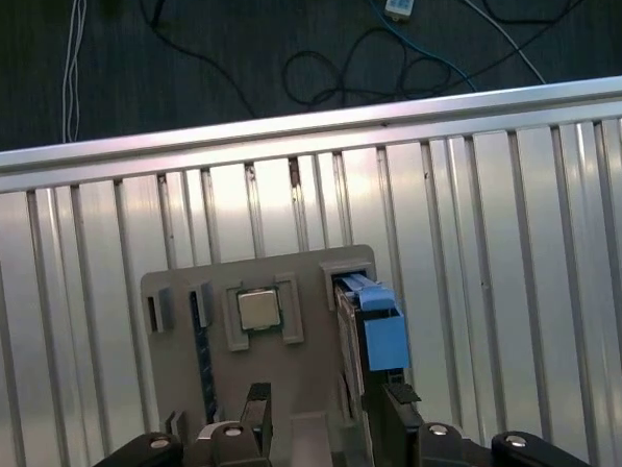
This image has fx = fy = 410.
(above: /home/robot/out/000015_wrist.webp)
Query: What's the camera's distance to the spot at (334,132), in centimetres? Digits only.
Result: 38.0
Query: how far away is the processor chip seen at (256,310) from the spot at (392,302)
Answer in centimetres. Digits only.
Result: 16.8
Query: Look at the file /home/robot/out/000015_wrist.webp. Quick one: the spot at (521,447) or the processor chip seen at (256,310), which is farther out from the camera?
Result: processor chip seen at (256,310)
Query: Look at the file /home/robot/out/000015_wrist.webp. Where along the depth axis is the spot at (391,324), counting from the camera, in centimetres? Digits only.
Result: 21.1
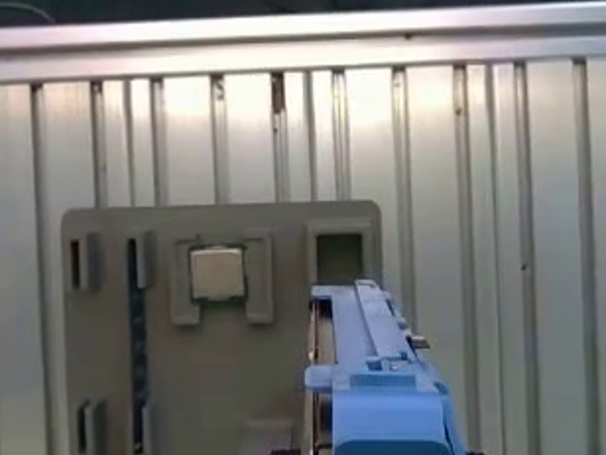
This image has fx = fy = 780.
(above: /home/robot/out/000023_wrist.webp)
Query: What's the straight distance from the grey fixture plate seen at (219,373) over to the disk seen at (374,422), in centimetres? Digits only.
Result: 40.2
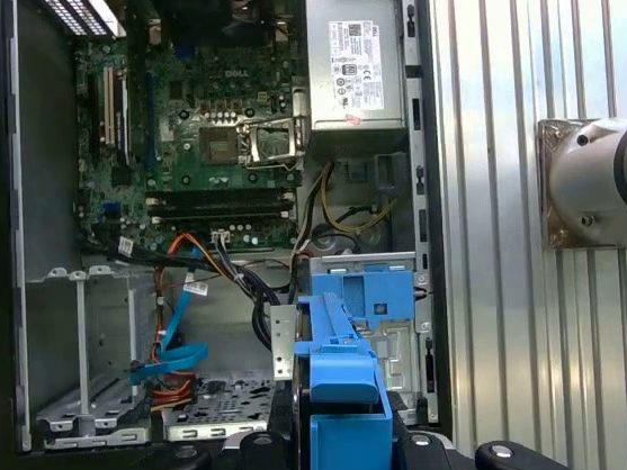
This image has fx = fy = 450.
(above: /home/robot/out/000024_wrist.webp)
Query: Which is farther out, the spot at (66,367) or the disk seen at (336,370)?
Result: spot at (66,367)
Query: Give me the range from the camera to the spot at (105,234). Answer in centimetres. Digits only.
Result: 44.0
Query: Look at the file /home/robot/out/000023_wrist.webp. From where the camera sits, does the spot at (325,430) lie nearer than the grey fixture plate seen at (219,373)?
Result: yes
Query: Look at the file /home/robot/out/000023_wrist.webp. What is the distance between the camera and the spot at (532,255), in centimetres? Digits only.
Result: 51.4
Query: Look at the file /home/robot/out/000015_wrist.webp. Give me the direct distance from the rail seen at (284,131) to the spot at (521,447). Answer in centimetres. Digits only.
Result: 31.3
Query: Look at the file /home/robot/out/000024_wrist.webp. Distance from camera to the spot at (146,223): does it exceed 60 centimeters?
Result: no
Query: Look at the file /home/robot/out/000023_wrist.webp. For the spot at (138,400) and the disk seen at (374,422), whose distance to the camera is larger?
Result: spot at (138,400)
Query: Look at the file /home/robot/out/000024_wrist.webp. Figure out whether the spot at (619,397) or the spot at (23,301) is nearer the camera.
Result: spot at (23,301)
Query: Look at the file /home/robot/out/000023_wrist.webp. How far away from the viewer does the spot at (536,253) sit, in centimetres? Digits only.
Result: 51.3
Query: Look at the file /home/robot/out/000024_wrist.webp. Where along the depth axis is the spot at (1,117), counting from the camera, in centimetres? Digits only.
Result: 33.9
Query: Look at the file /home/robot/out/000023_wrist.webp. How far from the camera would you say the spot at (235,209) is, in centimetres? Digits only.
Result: 50.9
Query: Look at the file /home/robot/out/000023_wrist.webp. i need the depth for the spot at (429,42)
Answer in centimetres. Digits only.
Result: 51.1
